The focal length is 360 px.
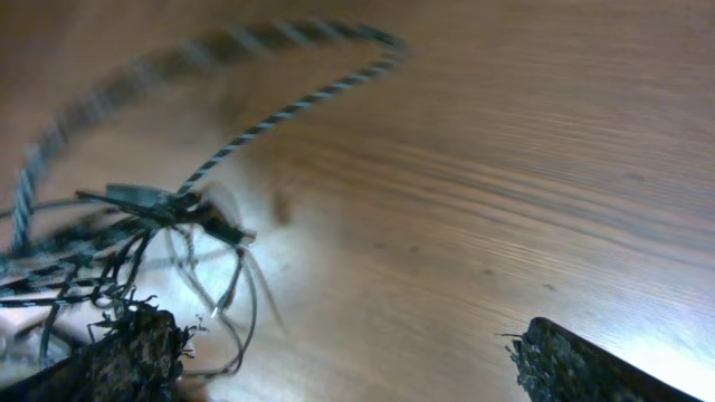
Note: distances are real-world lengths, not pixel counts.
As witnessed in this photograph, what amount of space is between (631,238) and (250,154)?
297 millimetres

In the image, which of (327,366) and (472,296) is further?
(327,366)

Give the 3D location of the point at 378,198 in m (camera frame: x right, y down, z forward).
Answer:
(0.019, -0.001, 0.290)

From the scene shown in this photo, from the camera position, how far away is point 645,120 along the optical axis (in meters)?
0.210

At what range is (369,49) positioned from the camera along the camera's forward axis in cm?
27.0

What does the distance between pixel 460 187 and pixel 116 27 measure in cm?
38.5

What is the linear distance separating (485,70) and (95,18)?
0.410m

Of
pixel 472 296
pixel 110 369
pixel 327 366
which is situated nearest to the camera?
pixel 110 369

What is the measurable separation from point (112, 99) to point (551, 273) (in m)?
0.462

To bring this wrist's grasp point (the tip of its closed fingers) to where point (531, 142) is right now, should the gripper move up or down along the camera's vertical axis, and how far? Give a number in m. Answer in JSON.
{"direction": "up", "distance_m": 0.073}

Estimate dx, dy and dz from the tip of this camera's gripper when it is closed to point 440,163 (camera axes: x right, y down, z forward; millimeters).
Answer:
(63, -61, 170)

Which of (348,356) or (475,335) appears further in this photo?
(348,356)

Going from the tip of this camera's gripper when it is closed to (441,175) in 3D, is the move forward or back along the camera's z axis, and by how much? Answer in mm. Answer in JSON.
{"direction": "forward", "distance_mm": 171}

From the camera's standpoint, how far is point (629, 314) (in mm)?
231

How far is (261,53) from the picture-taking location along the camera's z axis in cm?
30.9

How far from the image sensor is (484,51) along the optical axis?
0.783ft

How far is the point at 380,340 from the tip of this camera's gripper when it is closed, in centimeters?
23.7

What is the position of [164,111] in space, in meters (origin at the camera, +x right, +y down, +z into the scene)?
(-0.194, -0.091, 0.370)

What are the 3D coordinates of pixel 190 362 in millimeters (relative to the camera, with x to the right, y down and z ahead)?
(-197, 195, 432)

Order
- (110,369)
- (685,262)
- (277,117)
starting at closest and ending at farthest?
(110,369) < (685,262) < (277,117)

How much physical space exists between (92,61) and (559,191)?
48.3cm

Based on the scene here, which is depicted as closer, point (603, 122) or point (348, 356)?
point (603, 122)

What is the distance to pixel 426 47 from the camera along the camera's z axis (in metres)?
0.253

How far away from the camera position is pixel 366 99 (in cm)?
27.9

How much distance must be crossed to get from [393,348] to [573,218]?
17.6cm

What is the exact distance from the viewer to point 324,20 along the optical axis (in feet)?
0.921

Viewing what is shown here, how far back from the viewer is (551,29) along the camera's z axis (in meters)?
0.221
